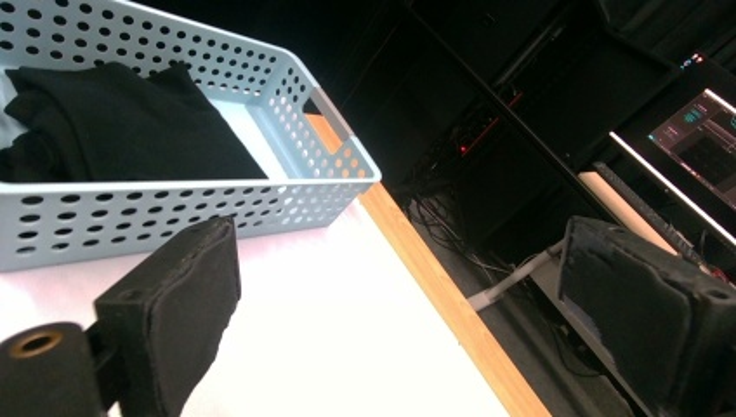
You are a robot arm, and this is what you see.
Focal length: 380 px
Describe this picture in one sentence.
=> Two dark gripper fingers are open above a white surface with a wooden edge, near a perforated plastic basket with black fabric inside, while a lit screen and cables are visible in the dark background.
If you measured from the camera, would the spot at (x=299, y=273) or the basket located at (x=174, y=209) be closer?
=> the basket located at (x=174, y=209)
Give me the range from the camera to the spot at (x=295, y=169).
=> 0.439 m
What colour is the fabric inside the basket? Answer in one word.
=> Black
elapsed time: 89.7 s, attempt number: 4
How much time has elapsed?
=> The elapsed time is 89.7 seconds.
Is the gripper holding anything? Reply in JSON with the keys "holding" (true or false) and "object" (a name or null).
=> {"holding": false, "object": null}
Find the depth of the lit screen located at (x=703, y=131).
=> 1.247 m
